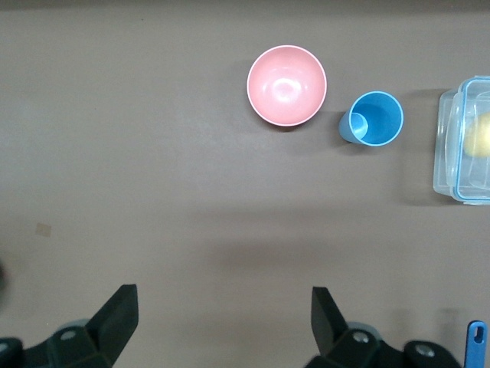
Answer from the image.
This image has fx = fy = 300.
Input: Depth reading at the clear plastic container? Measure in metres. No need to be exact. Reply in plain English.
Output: That's 0.51 m.
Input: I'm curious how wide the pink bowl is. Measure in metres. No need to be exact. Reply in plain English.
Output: 0.13 m wide.
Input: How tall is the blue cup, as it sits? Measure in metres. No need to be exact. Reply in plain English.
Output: Its top is 0.10 m up.
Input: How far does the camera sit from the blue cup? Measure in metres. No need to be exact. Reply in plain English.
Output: The depth is 0.52 m.
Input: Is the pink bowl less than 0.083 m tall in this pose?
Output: Yes
